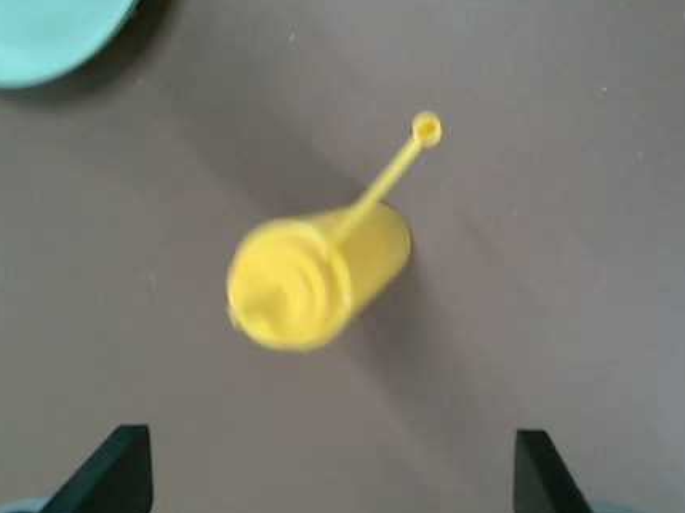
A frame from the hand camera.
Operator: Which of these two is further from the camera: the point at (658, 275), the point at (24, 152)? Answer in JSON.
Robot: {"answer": "point at (24, 152)"}
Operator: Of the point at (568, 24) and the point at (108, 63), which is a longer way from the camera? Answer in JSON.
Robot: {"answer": "point at (108, 63)"}
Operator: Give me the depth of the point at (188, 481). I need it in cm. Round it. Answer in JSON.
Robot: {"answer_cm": 42}
